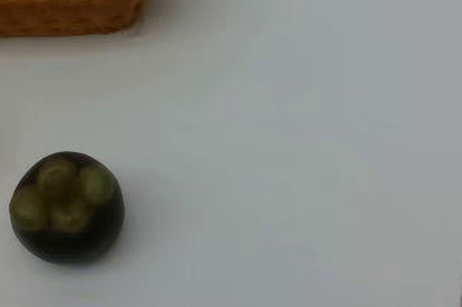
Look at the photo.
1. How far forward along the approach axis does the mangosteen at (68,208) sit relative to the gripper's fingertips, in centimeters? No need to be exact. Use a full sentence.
Depth-wise, along the approach, the mangosteen at (68,208) lies in front of the fingers by 24 centimeters.
